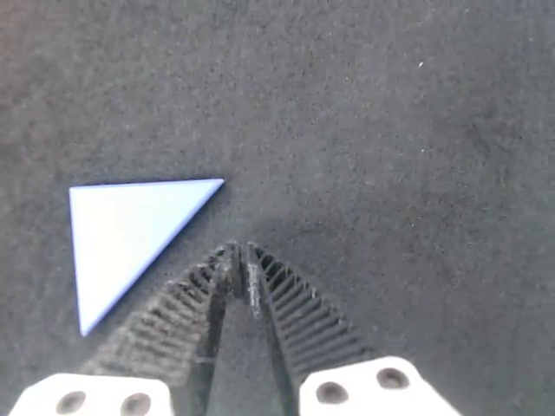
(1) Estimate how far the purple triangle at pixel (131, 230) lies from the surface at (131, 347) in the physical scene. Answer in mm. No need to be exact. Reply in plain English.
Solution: Straight-line distance, the surface at (131, 347) to the purple triangle at pixel (131, 230): 53 mm.
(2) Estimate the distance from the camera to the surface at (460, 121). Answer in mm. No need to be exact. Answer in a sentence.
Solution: The distance from the camera to the surface at (460, 121) comes out to 153 mm.
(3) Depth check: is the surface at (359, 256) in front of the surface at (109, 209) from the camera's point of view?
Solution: no
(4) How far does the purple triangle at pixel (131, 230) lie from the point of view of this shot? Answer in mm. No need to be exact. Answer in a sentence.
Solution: From where the picture was taken, the purple triangle at pixel (131, 230) is about 130 mm away.
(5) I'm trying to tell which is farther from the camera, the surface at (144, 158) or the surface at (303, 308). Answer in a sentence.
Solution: Of the pair the surface at (144, 158) and the surface at (303, 308), the one farther out is the surface at (144, 158).
